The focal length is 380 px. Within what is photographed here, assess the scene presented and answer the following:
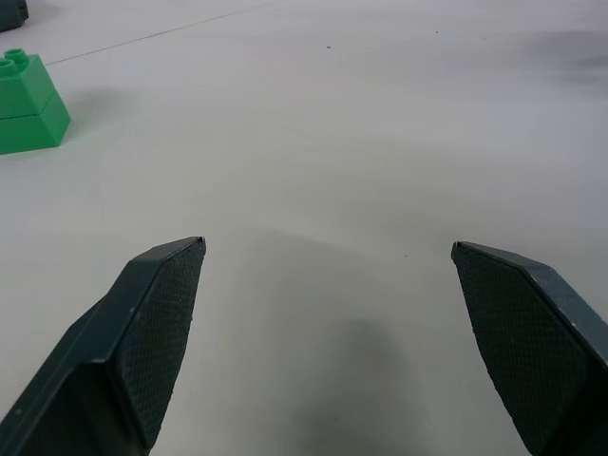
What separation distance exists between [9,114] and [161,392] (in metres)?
0.20

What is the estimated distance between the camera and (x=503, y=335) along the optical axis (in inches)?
2.99

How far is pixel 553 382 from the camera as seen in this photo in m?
0.06

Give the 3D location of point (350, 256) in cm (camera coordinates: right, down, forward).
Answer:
(1.6, 1.0, 13.4)

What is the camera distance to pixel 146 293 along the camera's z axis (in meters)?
0.07

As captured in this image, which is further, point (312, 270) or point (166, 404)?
point (312, 270)

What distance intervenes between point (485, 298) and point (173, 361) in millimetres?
69

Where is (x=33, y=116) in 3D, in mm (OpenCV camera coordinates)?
(-141, -59, 193)

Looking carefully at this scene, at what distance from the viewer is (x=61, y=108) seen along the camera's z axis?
0.712 ft

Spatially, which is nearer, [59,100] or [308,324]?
[308,324]

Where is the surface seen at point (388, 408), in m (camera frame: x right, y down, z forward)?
(0.022, 0.046, 0.096)

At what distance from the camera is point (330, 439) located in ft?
0.30

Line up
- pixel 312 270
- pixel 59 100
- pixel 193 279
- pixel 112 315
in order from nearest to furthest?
1. pixel 112 315
2. pixel 193 279
3. pixel 312 270
4. pixel 59 100

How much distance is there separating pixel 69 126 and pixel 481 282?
23.7 centimetres

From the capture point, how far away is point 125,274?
0.07m

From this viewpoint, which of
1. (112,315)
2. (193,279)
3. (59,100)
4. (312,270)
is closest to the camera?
(112,315)

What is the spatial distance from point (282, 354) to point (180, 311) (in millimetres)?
39

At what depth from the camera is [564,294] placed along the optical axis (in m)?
0.07

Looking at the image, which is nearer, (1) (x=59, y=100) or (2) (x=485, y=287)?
(2) (x=485, y=287)

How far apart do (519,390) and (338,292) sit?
6.1 cm

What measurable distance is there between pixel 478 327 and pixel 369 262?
1.91 inches

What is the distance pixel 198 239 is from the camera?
97mm

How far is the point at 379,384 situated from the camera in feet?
0.33
